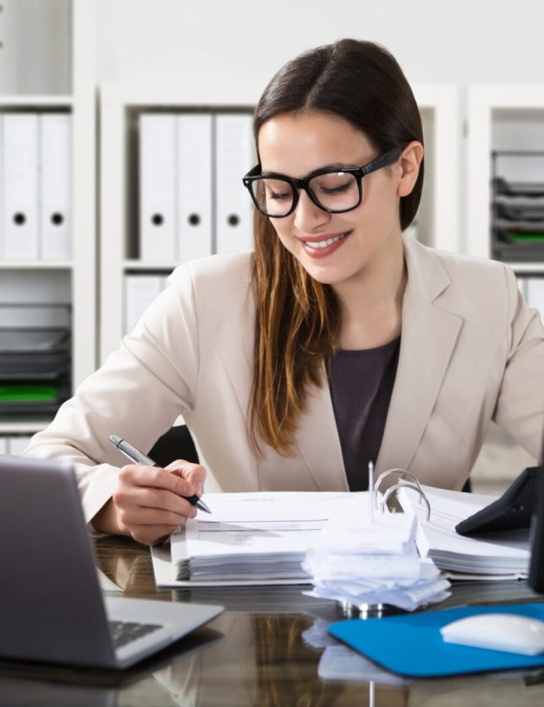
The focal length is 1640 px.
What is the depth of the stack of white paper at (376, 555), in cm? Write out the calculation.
Edges: (302, 565), (440, 572)
Actual span: about 13.9 cm
Span in pixels = sqrt((440 - 302)^2 + (572 - 565)^2) = 138 px
Distance = focal length * actual span / span in pixels = 1640 * 13.9 / 138 = 165.2 cm
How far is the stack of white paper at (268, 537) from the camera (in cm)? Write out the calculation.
Edges: (176, 578), (366, 496)
Actual span: about 26.6 cm
Span in pixels = sqrt((366 - 176)^2 + (578 - 496)^2) = 207 px
Distance = focal length * actual span / span in pixels = 1640 * 26.6 / 207 = 210.7 cm
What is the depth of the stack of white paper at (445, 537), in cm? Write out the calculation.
Edges: (403, 511), (527, 531)
Actual span: about 15.8 cm
Span in pixels = sqrt((527 - 403)^2 + (531 - 511)^2) = 126 px
Distance = focal length * actual span / span in pixels = 1640 * 15.8 / 126 = 205.7 cm
